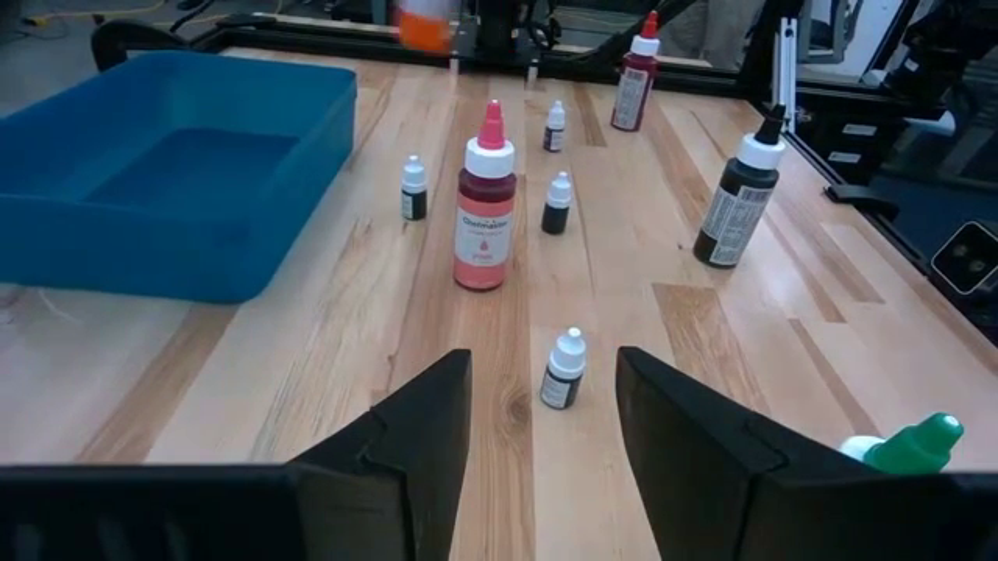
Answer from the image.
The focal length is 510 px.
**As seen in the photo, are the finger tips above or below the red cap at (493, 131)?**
Below.

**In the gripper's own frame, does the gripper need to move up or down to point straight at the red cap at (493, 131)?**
Up.

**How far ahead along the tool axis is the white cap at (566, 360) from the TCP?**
127 millimeters.

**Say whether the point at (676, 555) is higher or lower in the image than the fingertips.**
Lower.

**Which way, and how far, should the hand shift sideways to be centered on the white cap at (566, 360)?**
21 millimeters right.

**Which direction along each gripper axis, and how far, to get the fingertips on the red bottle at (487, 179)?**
20 millimeters left; 14 millimeters up; 194 millimeters forward.

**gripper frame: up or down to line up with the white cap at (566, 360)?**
Down.

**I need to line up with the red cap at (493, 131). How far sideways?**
16 millimeters left.

